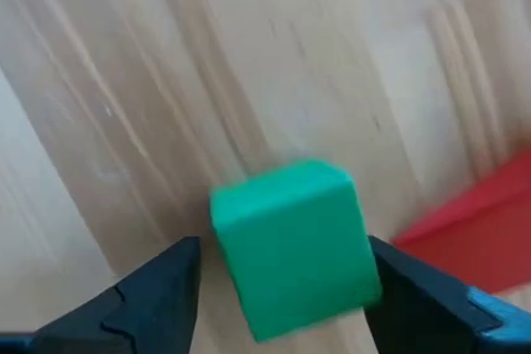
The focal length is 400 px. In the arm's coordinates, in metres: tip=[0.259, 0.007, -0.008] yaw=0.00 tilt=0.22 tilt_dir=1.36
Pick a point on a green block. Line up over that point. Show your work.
Green block: at (289, 220)
Where the gripper would land: (284, 251)
Error right in the picture ≈ -0.003 m
Error up in the picture ≈ 0.014 m
Picture right, in the arm's axes = (cos(yaw), sin(yaw)) = (cos(0.00), sin(0.00)) = (1.000, 0.000)
Picture up, in the arm's axes = (-sin(yaw), cos(yaw)) = (0.000, 1.000)
Move = error right × picture right + error up × picture up = -0.003 × (1.000, 0.000) + 0.014 × (0.000, 1.000) = (-0.003, 0.014) m
Goal = tip + move = (0.259, 0.007) + (-0.003, 0.014) = (0.256, 0.021) m
Length of the move = √((-0.003)² + 0.014²) = 0.014 m
Lined up already (within 0.02 m)? 0.014 < 0.02, so yes
